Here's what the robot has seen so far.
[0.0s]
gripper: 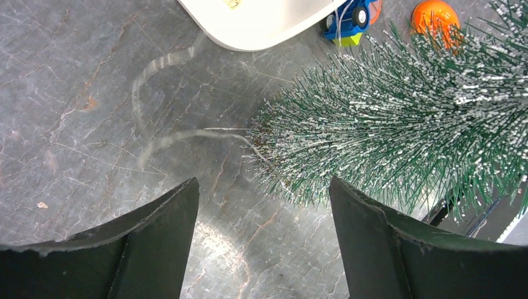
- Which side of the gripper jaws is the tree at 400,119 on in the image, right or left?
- right
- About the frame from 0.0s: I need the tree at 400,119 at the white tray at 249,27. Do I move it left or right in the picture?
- left
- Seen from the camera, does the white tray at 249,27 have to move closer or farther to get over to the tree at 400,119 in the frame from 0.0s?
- closer
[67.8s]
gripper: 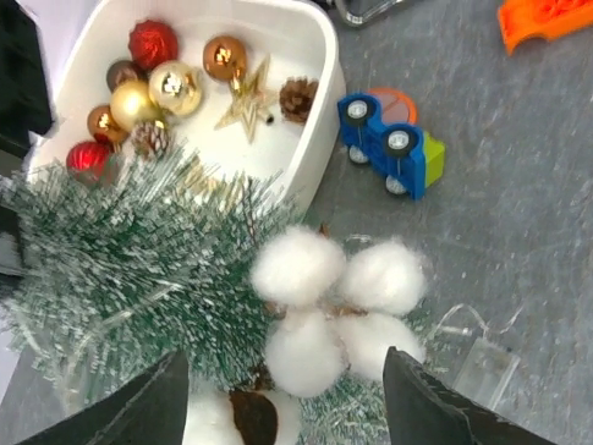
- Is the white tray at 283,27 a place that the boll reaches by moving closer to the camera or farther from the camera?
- farther
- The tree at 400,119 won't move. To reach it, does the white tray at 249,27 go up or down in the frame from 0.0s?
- down
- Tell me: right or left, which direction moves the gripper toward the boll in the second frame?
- right
